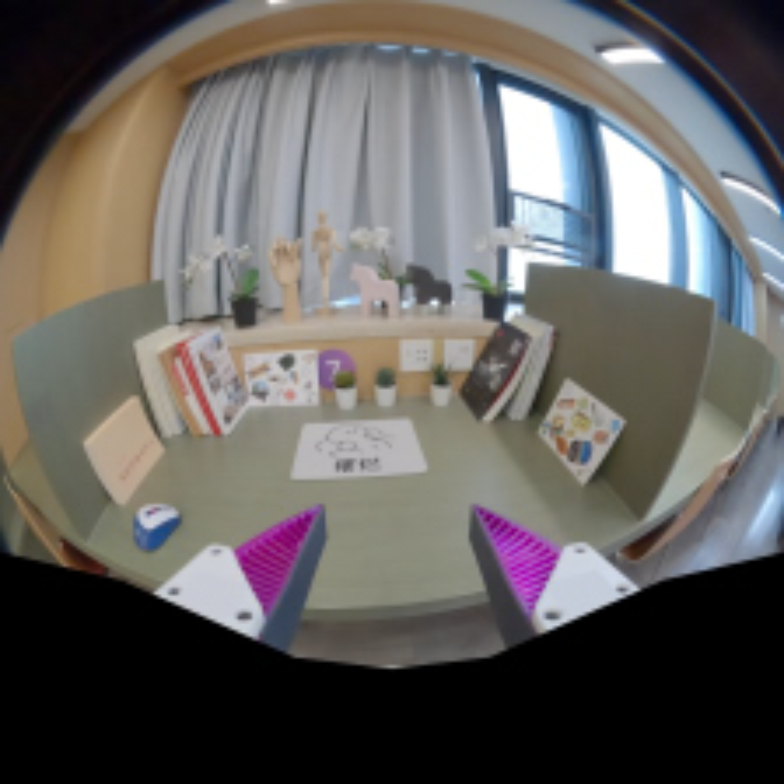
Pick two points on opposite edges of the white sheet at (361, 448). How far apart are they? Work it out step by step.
Physical size ≈ 25.8 cm
Edges: (294, 452), (416, 445)
Size in the image = √((416 − 294)² + (452 − 445)²) = 122 px
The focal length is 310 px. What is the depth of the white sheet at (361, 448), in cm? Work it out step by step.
Depth = focal length × physical size / size in the image = 310 × 25.8 / 122 = 65.6 cm
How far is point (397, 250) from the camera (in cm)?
102.7
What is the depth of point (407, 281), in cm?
82.2
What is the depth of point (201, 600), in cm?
6.0
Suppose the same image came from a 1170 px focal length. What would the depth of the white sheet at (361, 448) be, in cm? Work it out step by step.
Depth = focal length × physical size / size in the image = 1170 × 25.8 / 122 = 247.4 cm
